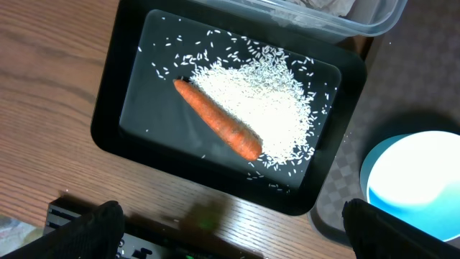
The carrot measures 27 mm across.
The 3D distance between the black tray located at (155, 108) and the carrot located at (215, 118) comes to 83 mm.
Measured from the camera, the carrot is 270 mm away.
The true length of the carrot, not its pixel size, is 134 mm.
